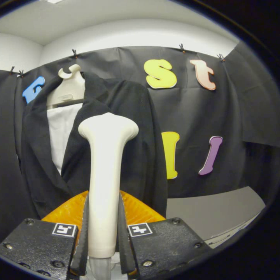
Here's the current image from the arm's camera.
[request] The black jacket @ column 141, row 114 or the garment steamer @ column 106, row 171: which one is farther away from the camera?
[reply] The black jacket.
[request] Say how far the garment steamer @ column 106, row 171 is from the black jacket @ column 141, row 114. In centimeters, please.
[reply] 19.5 centimeters.
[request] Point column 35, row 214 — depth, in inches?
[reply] 11.0 inches.
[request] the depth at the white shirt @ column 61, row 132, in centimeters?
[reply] 25.2 centimeters.
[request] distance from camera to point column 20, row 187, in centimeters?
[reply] 57.0 centimeters.
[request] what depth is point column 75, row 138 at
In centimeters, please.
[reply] 23.0 centimeters.
